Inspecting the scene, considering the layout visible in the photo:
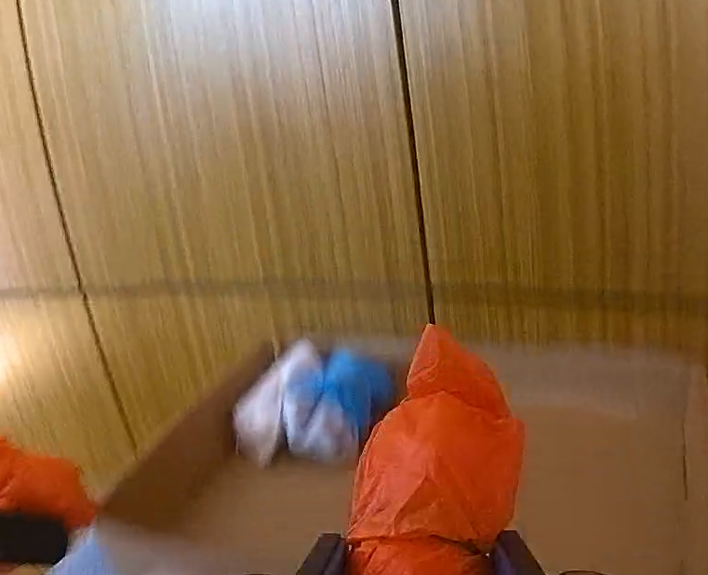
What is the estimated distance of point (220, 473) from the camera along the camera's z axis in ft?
1.34

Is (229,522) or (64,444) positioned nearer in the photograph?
(229,522)

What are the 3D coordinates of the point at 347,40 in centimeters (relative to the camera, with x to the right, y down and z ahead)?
(-0.6, -14.9, 38.9)

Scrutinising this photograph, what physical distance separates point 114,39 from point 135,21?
2.5 centimetres

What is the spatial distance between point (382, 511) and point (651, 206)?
0.30 meters

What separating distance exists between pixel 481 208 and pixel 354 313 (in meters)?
0.12

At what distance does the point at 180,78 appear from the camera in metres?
0.45

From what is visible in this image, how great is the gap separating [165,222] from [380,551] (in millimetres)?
431

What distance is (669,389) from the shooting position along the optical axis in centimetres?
37.4

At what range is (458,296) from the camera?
16.59 inches

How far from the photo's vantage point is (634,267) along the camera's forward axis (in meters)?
0.37

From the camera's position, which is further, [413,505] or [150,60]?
[150,60]

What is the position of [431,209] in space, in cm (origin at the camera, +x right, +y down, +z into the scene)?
(4.6, -4.7, 40.5)

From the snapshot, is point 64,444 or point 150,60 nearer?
point 150,60

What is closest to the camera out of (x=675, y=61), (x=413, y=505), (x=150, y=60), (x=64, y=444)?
(x=413, y=505)

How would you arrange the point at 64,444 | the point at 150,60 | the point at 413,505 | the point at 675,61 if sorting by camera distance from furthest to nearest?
the point at 64,444, the point at 150,60, the point at 675,61, the point at 413,505

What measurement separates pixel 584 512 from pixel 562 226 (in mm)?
162

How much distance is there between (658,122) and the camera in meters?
0.33

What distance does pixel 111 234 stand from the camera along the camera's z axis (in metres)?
0.53

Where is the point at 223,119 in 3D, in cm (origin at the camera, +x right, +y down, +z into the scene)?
(-8.9, -11.5, 44.7)

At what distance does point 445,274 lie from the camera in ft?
1.37

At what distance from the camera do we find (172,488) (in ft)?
1.22

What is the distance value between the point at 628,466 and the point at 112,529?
0.28 meters
